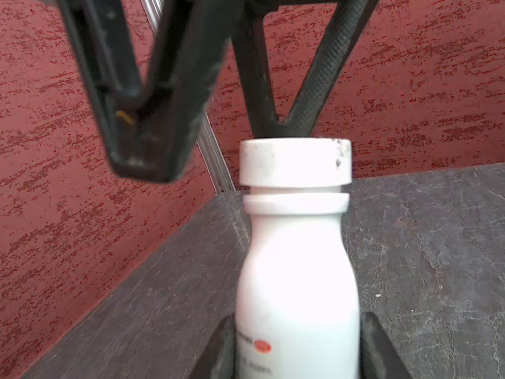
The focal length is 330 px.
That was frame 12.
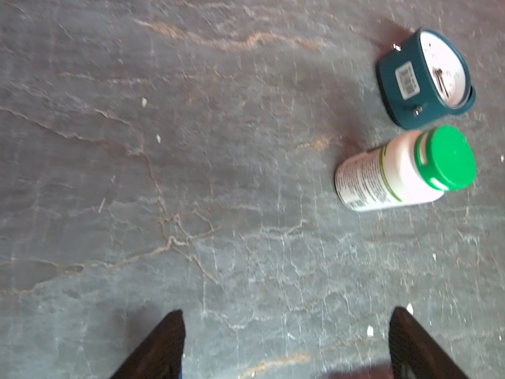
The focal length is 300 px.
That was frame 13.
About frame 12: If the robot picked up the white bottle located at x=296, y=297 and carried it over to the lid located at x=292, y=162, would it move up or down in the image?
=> Up.
